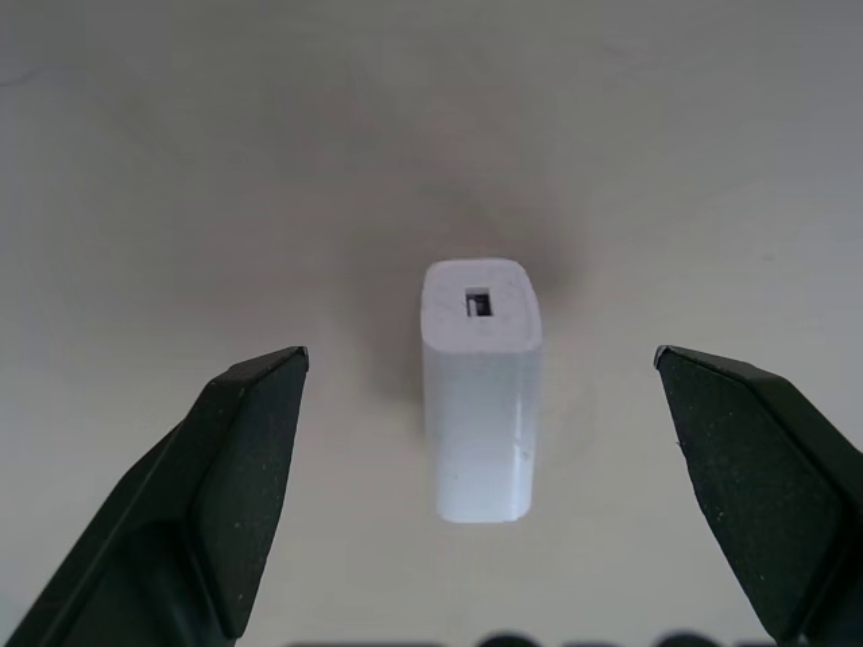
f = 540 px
(1) How broad is the white charger at x=480, y=322? Tell me briefly.
Solution: It's about 0.8 inches across.
(2) How long does the white charger at x=480, y=322 measure from end to end? Tell me briefly.
Solution: My estimate is 2.3 inches.
